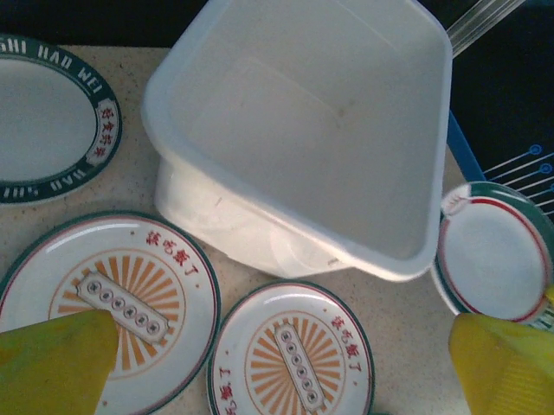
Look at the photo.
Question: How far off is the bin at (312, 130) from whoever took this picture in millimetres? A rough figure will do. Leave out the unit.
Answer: 481

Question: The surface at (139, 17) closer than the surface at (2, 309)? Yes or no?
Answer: No

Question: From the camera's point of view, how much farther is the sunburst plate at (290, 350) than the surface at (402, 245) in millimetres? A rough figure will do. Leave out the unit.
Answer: 93

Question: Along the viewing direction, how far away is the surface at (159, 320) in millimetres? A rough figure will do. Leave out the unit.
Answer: 309

